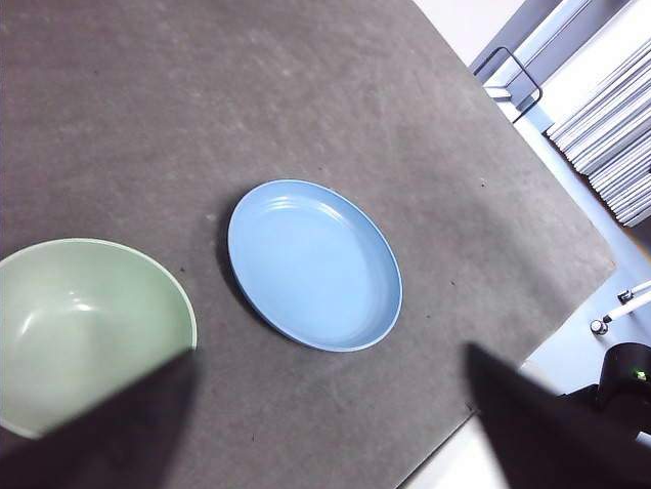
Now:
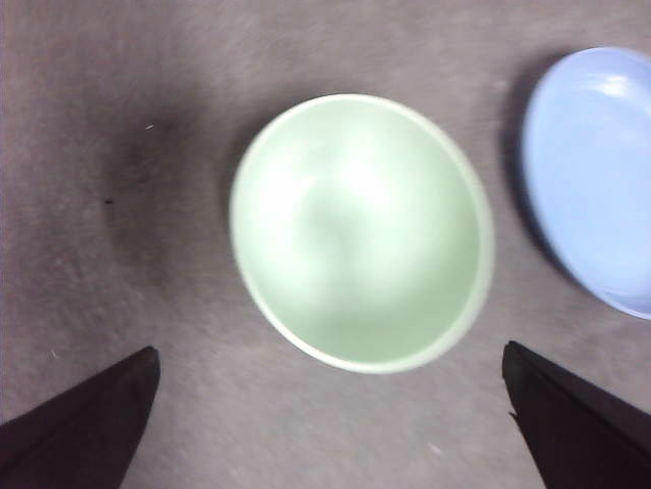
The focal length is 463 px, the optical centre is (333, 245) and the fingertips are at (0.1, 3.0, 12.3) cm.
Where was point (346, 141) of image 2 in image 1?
[75, 275]
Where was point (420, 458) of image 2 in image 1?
out of view
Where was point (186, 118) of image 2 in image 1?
out of view
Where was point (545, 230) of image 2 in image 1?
[258, 311]
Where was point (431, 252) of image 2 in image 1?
[163, 346]
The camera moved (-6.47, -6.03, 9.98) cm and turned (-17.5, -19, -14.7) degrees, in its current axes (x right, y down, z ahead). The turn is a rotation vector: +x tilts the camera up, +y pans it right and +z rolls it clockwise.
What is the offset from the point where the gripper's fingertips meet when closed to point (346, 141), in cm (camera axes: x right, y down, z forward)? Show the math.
Match in image 1: (75, 275)
Lens distortion: small
With the camera's turn undone = (75, 275) rotated by (17.5, 19, 14.7) degrees = (261, 93)
Disparity in x = 261 − 346 = -85 px
Pixels from centre = 261 − 333 = -72 px
Depth = (focal length × move right − pixels from centre × move ahead) ÷ disparity = (463 × (-6.47) − (-72) × 9.98) ÷ (-85) = (-2995.61 − (-718.56)) ÷ (-85) = -2277.05 ÷ (-85) = 26.8 cm
Right of the camera = (x − centre x) × depth ÷ focal length = (346 − 333) × 26.8 ÷ 463 = 0.8 cm
Down from the camera = (y − centre y) × depth ÷ focal length = (141 − 245) × 26.8 ÷ 463 = -6.0 cm
Offset = (right, down, depth) − fingertips = (0.8, -6.0, 26.8) − (0.1, 3.0, 12.3) = (0.7, -9.0, 14.5) cm
Between the fingers? no
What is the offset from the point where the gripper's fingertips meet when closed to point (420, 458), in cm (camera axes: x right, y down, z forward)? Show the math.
Match in image 1: out of view, so can't triangulate
Depth by eye ≈ 27.3 cm
Right of the camera = (x − centre x) × depth ÷ focal length = (420 − 333) × 27.3 ÷ 463 = 5.1 cm
Down from the camera = (y − centre y) × depth ÷ focal length = (458 − 245) × 27.3 ÷ 463 = 12.6 cm
Offset = (right, down, depth) − fingertips = (5.1, 12.6, 27.3) − (0.1, 3.0, 12.3) = (5.0, 9.6, 15.0) cm
Between the fingers? no
